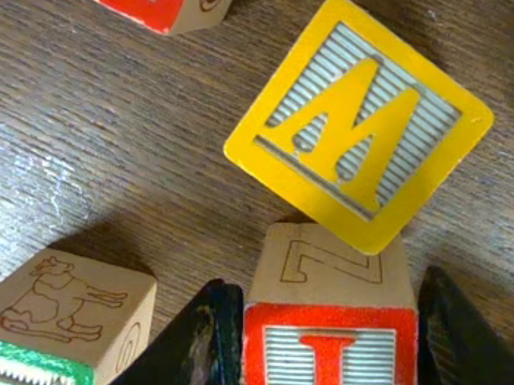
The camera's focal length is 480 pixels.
**What's the z-distance of the block at x=359, y=129 from the camera?**
7.0 cm.

**Jaw opening for the block at x=359, y=129?**
2.9 cm.

**Tell me the distance from the camera to the red-faced cube at x=330, y=318.**
7.7 cm.

